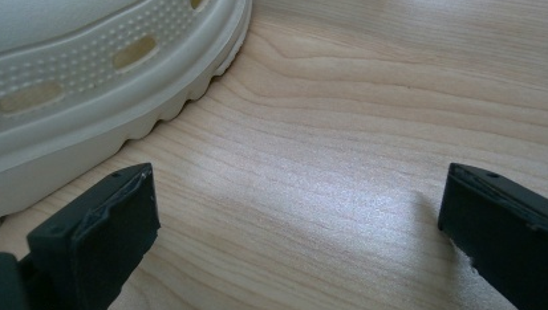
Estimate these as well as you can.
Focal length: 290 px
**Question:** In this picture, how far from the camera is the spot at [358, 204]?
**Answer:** Its depth is about 106 mm.

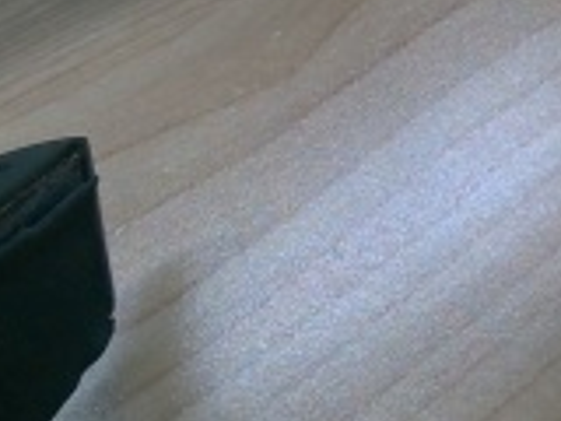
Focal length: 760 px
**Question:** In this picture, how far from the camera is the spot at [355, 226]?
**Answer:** Its depth is about 115 mm.

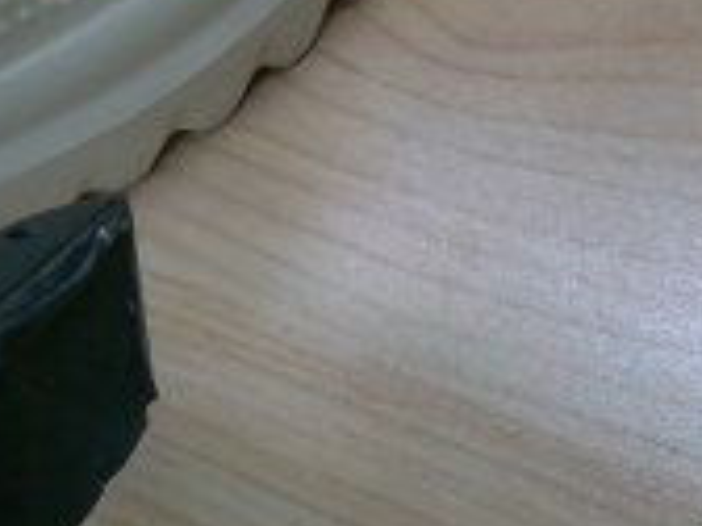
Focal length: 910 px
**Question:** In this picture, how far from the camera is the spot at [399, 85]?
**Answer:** Its depth is about 134 mm.

